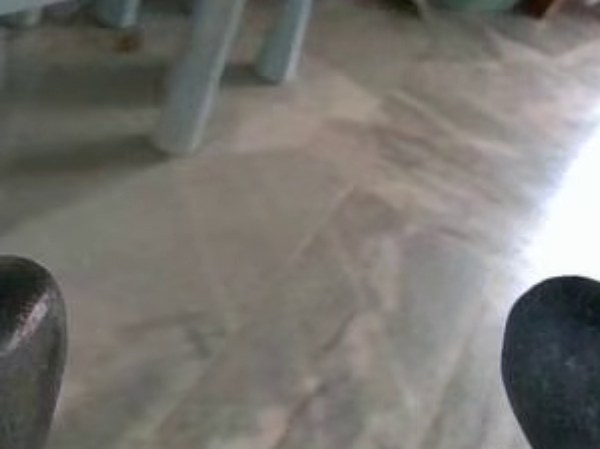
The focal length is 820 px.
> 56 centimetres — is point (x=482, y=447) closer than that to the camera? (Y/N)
N
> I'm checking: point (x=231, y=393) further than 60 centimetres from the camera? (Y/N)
Y
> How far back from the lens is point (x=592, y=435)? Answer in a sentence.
It's about 8.6 centimetres away.
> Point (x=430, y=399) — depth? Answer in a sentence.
The camera is 120.8 centimetres from point (x=430, y=399).
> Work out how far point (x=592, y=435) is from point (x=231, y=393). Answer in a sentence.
I'd say 101.8 centimetres.
